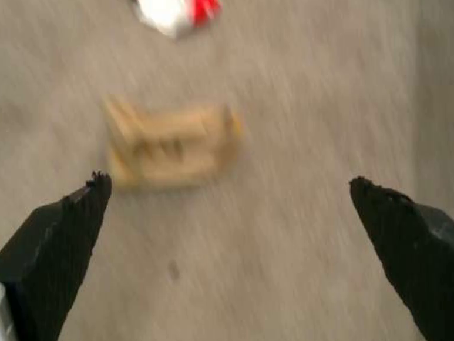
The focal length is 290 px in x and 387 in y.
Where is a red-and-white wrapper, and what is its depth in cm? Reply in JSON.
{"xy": [173, 2], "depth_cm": 48.1}
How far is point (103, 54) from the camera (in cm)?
44.1
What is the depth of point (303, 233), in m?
0.38
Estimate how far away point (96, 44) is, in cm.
44.6
